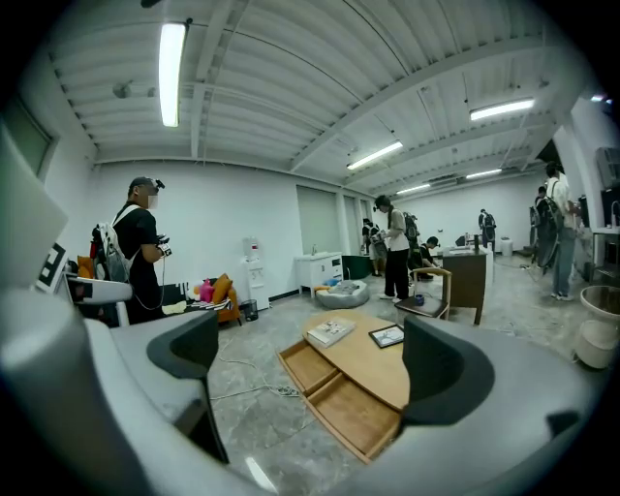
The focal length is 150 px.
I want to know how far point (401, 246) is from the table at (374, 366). roughly 1.71 m
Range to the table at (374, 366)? roughly 0.50 m
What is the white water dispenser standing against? The white wall
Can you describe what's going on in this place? This is a wide fisheye view of a large room with white walls, a ribbed ceiling with long lights and a shiny grey floor. Several people, some wearing backpacks, are standing around among scattered furniture. In front of the gripper is a light wooden table with open drawers.
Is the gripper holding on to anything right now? No, its jaws are open and empty.
